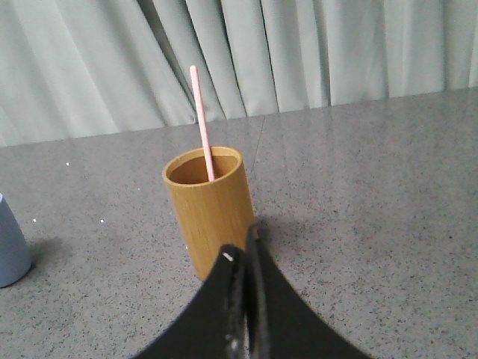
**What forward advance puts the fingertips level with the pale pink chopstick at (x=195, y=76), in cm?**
30.2 centimetres

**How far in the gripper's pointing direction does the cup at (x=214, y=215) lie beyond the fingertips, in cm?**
21.3 centimetres

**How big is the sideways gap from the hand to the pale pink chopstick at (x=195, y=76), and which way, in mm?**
Left by 49 millimetres

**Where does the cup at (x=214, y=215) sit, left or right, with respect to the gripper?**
Left

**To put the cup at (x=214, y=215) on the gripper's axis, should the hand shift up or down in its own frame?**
Down

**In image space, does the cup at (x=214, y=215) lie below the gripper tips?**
No

